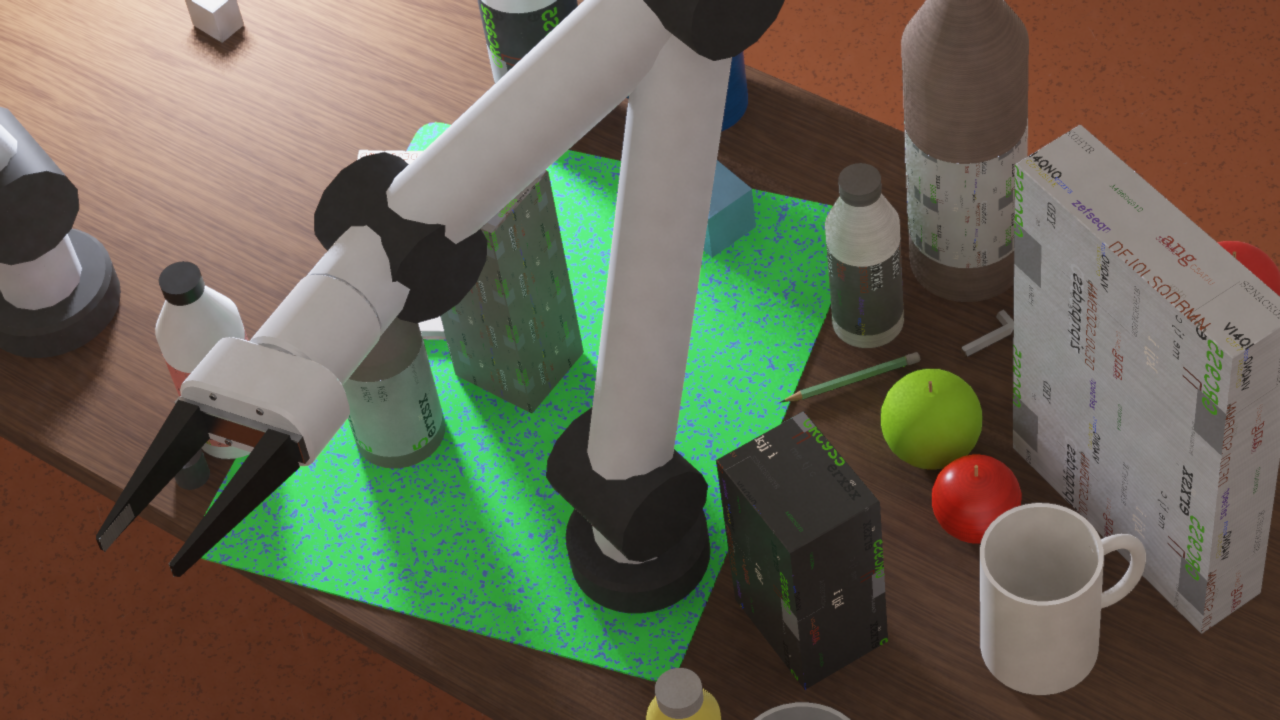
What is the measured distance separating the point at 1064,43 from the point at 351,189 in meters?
1.520

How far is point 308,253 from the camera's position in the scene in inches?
83.43

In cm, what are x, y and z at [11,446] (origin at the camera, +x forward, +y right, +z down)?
(282.8, -66.1, 9.1)

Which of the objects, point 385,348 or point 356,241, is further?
point 385,348

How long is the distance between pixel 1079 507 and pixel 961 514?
3.75 inches

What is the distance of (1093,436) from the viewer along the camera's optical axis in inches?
71.09

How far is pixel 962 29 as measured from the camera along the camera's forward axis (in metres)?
1.821

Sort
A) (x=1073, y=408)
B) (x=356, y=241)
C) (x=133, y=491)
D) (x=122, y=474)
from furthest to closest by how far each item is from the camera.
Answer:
1. (x=122, y=474)
2. (x=1073, y=408)
3. (x=356, y=241)
4. (x=133, y=491)

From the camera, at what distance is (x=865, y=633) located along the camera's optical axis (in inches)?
71.64

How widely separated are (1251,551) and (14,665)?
4.456 feet

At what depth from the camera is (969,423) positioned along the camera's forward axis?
1.890m

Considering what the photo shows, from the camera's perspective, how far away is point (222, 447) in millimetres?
1988

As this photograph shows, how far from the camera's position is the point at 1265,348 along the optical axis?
160.1 centimetres

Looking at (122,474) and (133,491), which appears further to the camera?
(122,474)

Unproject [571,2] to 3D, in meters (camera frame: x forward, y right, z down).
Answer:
(2.068, -0.053, -0.275)

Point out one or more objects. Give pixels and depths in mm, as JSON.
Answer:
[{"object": "box", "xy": [1145, 374], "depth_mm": 1692}, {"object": "bottle", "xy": [864, 260], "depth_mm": 1923}]

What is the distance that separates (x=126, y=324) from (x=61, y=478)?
2.444ft

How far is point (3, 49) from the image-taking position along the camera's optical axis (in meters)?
2.298
